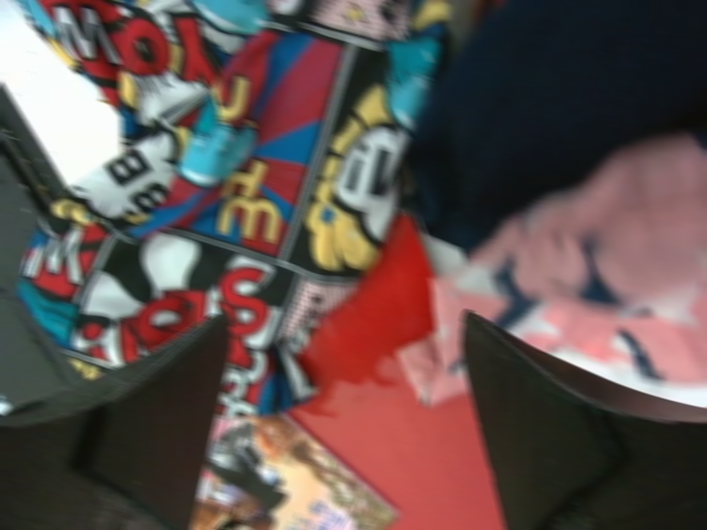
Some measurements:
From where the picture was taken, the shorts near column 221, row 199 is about 30.2 cm away.
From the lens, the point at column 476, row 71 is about 18.6 cm away.
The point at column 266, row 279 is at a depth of 31.2 cm.
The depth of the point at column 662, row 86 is 11.5 cm.
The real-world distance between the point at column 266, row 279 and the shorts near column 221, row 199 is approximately 6.5 cm.
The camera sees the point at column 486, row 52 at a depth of 17.6 cm.
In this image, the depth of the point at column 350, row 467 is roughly 36.6 cm.
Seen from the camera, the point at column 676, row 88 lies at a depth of 11.3 cm.
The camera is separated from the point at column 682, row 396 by 40.0 cm.
